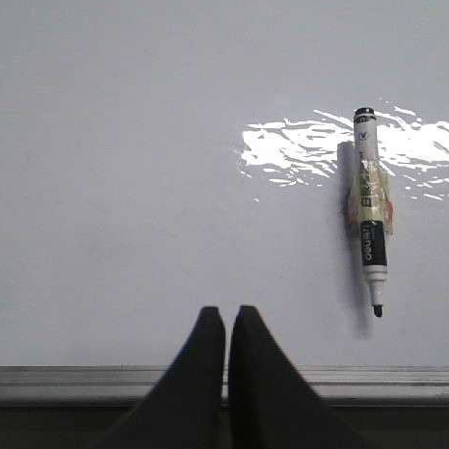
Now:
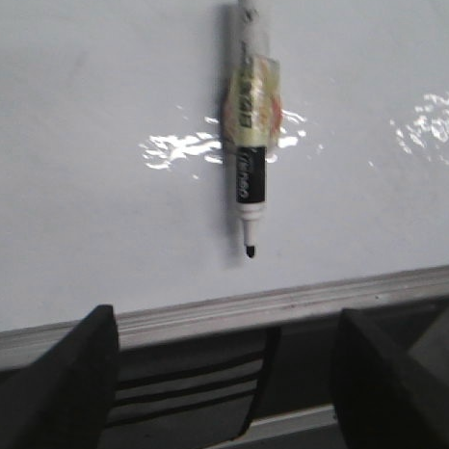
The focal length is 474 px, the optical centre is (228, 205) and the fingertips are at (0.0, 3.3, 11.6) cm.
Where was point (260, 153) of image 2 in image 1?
[379, 226]
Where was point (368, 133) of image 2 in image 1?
out of view
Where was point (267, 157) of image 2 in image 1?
[385, 232]
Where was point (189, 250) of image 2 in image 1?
[324, 315]
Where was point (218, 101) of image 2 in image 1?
[342, 202]
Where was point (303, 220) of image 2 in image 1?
[421, 302]
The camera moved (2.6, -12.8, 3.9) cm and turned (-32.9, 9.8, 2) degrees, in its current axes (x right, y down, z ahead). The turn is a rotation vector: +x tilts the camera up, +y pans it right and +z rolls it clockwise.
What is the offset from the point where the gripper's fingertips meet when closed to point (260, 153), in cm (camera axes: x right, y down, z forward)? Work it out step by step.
Match in image 1: (379, 226)
Lens distortion: small
Corrected for the turn = (379, 226) rotated by (32.9, -9.8, -2) degrees = (303, -73)
Parallax in y = -73 − 153 = -226 px
Pixels from centre = -73 − 205 = -278 px
Depth = (focal length × move down − pixels from centre × move ahead) ÷ parallax = (474 × (-12.8) − (-278) × 3.9) ÷ (-226) = (-6067.2 − (-1084.2)) ÷ (-226) = -4983 ÷ (-226) = 22.0 cm
Right of the camera = (x − centre x) × depth ÷ focal length = (260 − 228) × 22.0 ÷ 474 = 1.5 cm
Down from the camera = (y − centre y) × depth ÷ focal length = (153 − 205) × 22.0 ÷ 474 = -2.4 cm
From the fingertips = (right, down, depth) − fingertips = (1.5, -2.4, 22.0) − (0.0, 3.3, 11.6) = (1.5, -5.7, 10.4) cm
Would closing now pinch that exact spot? no
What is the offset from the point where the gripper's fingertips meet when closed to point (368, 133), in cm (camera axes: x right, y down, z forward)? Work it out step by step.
Match in image 1: out of view, so can't triangulate
Depth by eye ≈ 25.9 cm
Right of the camera = (x − centre x) × depth ÷ focal length = (368 − 228) × 25.9 ÷ 474 = 7.6 cm
Down from the camera = (y − centre y) × depth ÷ focal length = (133 − 205) × 25.9 ÷ 474 = -3.9 cm
From the fingertips = (right, down, depth) − fingertips = (7.6, -3.9, 25.9) − (0.0, 3.3, 11.6) = (7.6, -7.2, 14.3) cm
Would closing now pinch that exact spot? no
